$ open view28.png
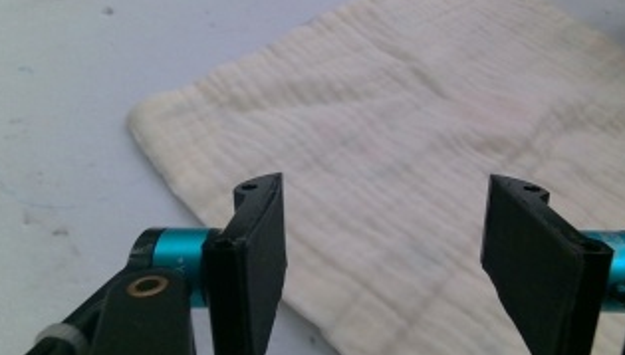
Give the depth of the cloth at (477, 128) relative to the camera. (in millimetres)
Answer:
228
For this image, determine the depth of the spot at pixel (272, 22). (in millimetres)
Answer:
265
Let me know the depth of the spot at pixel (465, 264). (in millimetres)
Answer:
179
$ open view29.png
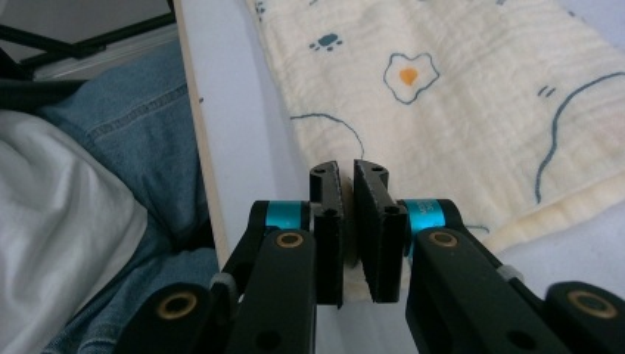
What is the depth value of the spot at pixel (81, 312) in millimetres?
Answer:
221
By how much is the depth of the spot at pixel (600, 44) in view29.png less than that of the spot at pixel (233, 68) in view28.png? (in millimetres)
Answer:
94
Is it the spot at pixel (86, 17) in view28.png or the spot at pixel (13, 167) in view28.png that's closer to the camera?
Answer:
spot at pixel (13, 167) in view28.png
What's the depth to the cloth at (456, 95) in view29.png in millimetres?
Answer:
145
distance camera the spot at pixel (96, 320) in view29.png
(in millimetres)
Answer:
218
